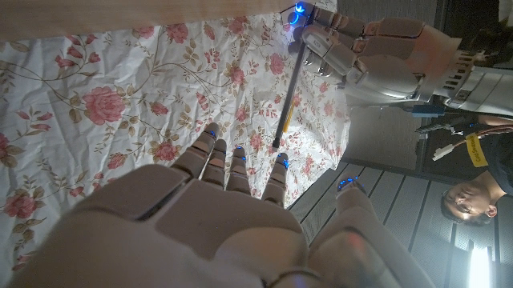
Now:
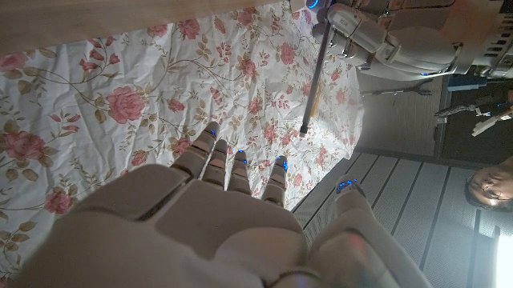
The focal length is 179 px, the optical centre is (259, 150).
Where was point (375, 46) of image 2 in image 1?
[345, 70]
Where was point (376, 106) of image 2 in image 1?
[362, 119]
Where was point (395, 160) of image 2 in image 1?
[380, 172]
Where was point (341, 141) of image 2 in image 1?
[327, 151]
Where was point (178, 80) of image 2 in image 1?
[162, 83]
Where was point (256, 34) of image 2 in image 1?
[245, 42]
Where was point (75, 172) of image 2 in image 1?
[43, 173]
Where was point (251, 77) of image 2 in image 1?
[239, 84]
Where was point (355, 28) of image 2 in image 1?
[327, 50]
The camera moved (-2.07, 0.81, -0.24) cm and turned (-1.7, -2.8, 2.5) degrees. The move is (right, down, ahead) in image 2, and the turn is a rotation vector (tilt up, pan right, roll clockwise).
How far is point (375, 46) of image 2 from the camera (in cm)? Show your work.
Same point in image 1: (345, 70)
Lens distortion: small, but non-square pixels can throw off triangulation
Depth by eye: about 14.3 cm
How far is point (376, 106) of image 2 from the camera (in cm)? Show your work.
Same point in image 1: (362, 119)
Lens distortion: small
Corrected for the turn = (362, 119) rotated by (1.7, 2.8, -2.5) degrees = (373, 108)
Disparity in x = 373 - 376 = -3 px, too small to triangulate
Depth by eye: about 181.5 cm
